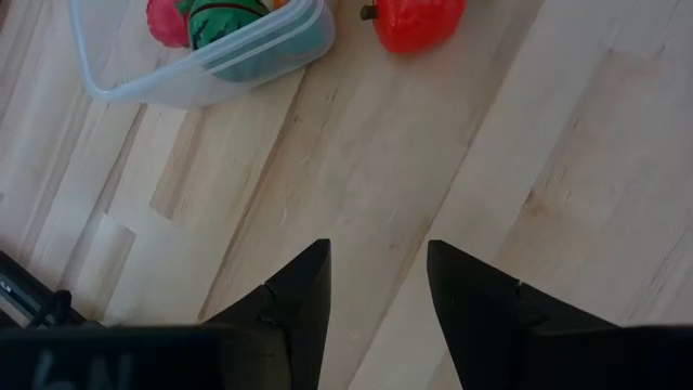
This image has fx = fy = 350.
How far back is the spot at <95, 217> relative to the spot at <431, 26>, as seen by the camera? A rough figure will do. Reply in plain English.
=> Just about 13 cm.
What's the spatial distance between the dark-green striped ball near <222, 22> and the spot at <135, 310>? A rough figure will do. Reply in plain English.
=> Estimated: 26 cm.
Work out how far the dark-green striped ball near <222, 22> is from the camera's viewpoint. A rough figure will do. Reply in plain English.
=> 23 cm from the camera.
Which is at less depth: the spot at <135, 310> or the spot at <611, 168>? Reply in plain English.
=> It's the spot at <611, 168>.
